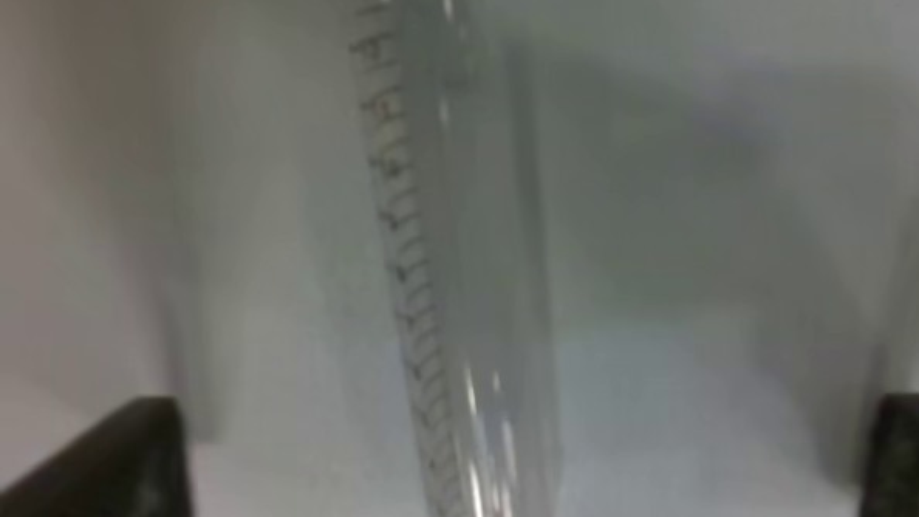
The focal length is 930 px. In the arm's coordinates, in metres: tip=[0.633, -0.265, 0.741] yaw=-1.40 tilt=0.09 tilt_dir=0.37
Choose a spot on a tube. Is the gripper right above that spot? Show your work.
Tube: pixel (450, 284)
Spot straight below the gripper: (526, 439)
Offset right in the picture ≈ -0.009 m
Offset up in the picture ≈ 0.022 m
Picture right, in the arm's axes = (cos(yaw), sin(yaw)) = (cos(-1.40), sin(-1.40)) = (0.170, -0.985)
Picture up, in the arm's axes = (-sin(yaw), cos(yaw)) = (0.985, 0.170)
Move = offset right × picture right + offset up × picture up = -0.009 × (0.170, -0.985) + 0.022 × (0.985, 0.170) = (0.020, 0.013) m
New position = tip + move = (0.633, -0.265) + (0.020, 0.013) = (0.653, -0.252) m
Length of the move = √(0.020² + 0.013²) = 0.024 m
Lined up (within 0.02 m)? 0.024 ≥ 0.02, so no
